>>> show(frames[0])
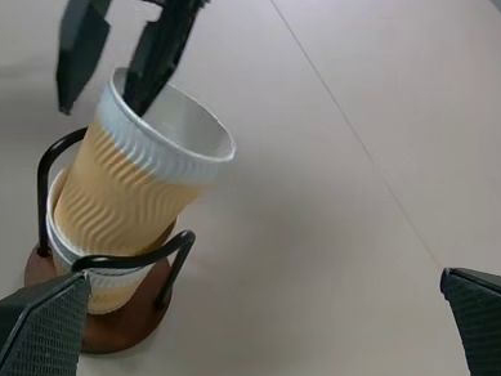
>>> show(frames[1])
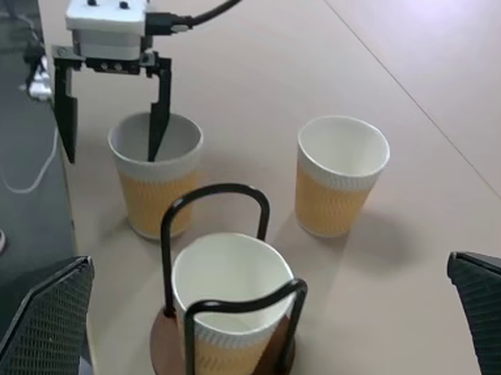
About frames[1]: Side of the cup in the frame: right.
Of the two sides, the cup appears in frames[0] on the left.
